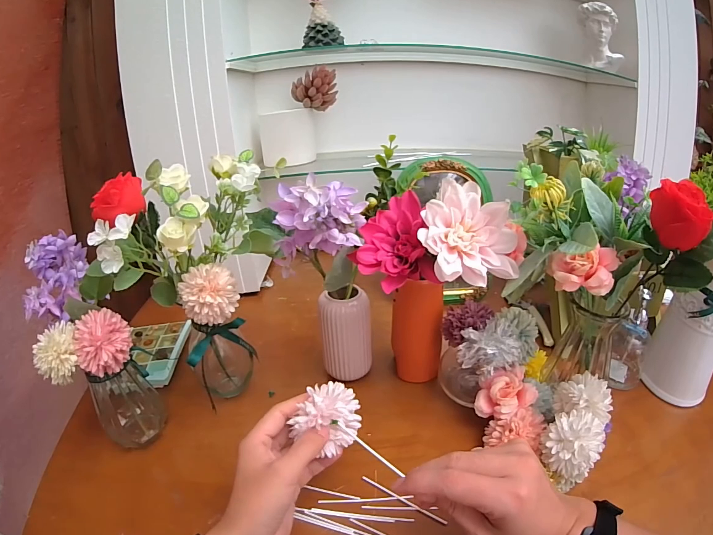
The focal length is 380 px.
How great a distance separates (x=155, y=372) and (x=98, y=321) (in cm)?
19.6

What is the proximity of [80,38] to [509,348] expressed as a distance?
107.5cm

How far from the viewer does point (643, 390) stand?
0.390 metres

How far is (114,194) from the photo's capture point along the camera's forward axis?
320mm

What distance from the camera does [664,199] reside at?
0.714 ft

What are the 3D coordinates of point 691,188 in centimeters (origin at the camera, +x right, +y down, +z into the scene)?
(25.9, -7.2, 20.4)

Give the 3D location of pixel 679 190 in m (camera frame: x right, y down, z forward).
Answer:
(0.243, -0.067, 0.205)

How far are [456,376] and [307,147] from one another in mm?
474

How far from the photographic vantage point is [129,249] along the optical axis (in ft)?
1.062

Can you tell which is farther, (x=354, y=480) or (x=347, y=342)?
(x=347, y=342)

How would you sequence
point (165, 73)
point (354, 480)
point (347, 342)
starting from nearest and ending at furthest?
point (354, 480) → point (347, 342) → point (165, 73)

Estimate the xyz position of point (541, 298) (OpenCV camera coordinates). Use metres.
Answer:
(0.320, 0.046, 0.601)

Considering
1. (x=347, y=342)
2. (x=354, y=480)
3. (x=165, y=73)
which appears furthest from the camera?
(x=165, y=73)

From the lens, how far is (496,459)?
206 mm

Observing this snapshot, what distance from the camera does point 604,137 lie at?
0.494 meters

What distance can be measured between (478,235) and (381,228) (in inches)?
3.81

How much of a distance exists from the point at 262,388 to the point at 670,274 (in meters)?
0.478

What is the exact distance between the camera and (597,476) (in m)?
0.296

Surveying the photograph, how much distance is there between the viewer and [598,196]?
1.006 feet

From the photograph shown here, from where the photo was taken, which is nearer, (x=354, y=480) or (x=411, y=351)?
(x=354, y=480)

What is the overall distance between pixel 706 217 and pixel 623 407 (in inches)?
11.79

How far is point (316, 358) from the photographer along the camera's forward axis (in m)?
0.516
